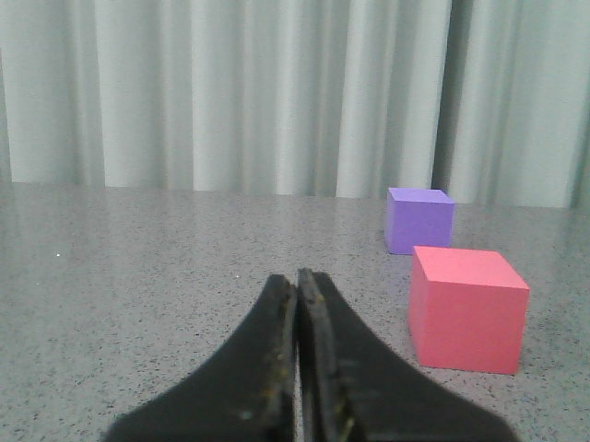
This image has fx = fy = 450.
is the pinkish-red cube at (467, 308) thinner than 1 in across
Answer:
no
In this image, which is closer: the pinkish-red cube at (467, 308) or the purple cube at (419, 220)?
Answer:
the pinkish-red cube
